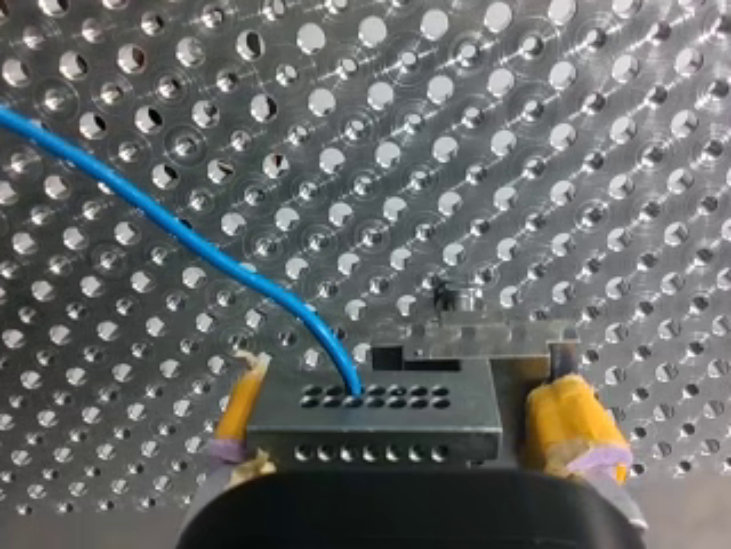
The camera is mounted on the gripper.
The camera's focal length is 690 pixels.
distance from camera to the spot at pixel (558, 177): 24 centimeters
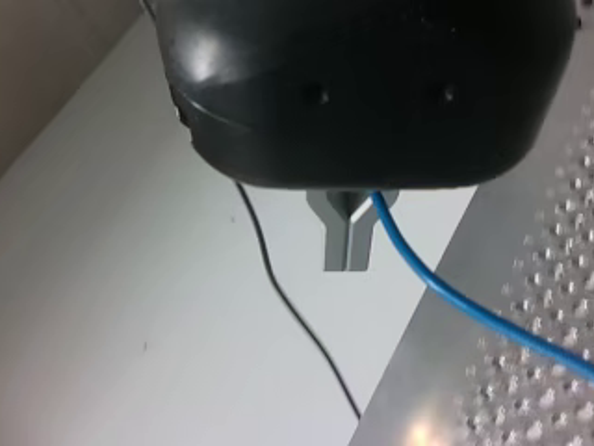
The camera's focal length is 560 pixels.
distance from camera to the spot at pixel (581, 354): 31 centimeters
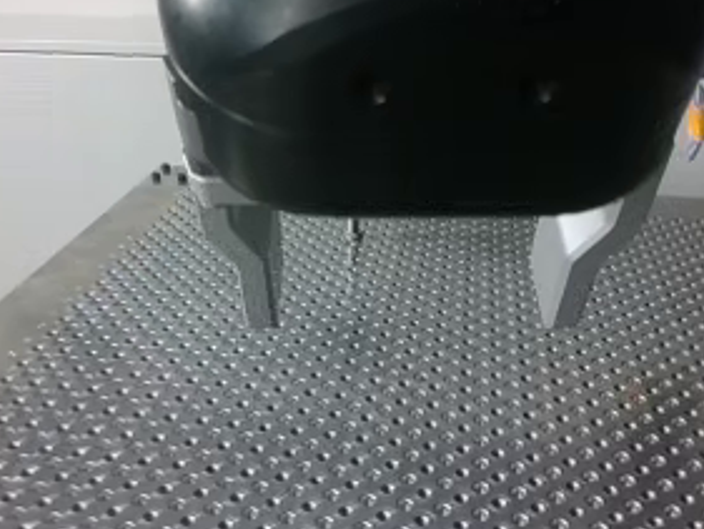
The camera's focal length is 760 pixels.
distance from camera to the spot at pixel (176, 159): 137 centimeters
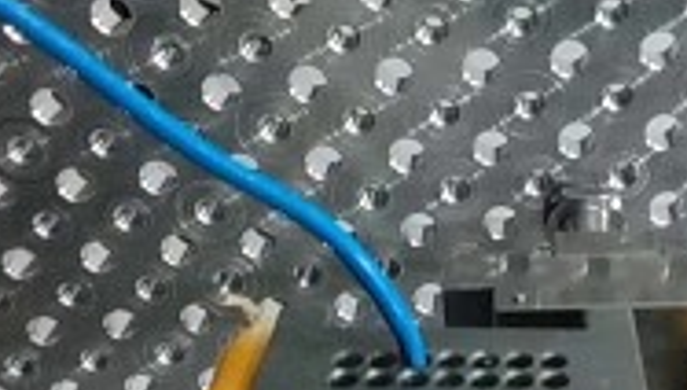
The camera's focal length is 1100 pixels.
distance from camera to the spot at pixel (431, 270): 27 centimeters
